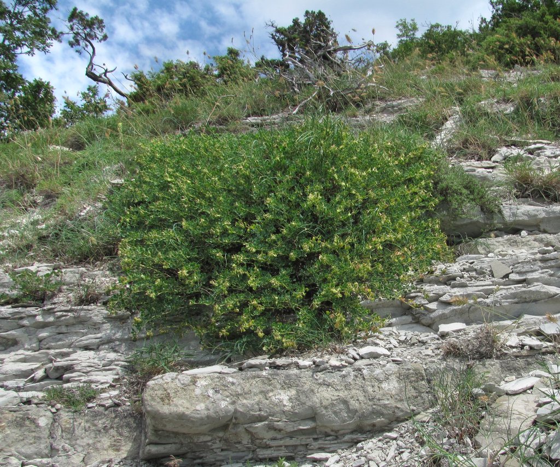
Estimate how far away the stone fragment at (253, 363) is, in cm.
400.0
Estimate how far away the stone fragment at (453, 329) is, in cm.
438.3
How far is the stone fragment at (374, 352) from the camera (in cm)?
410.9
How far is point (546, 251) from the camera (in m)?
4.88
